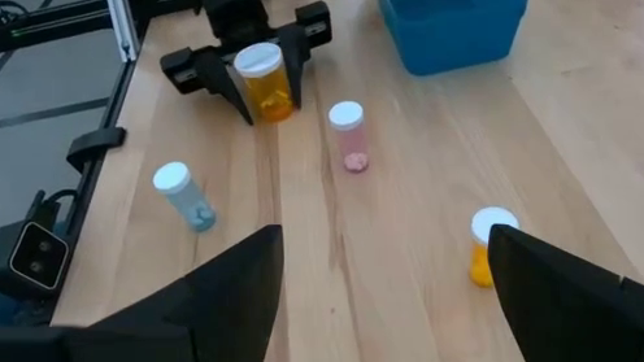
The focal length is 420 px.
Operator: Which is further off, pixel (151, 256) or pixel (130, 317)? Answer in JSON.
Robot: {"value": "pixel (151, 256)"}
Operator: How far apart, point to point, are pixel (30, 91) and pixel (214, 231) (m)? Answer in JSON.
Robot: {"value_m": 2.443}
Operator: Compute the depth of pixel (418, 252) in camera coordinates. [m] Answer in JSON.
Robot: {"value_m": 0.303}
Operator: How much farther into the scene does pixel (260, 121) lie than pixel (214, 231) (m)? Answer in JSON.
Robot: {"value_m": 0.077}
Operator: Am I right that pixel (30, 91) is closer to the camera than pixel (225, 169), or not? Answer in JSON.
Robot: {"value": false}
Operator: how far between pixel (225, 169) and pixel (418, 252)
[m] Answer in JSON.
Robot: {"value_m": 0.196}
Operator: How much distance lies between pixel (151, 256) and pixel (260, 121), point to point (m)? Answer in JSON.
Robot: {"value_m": 0.164}
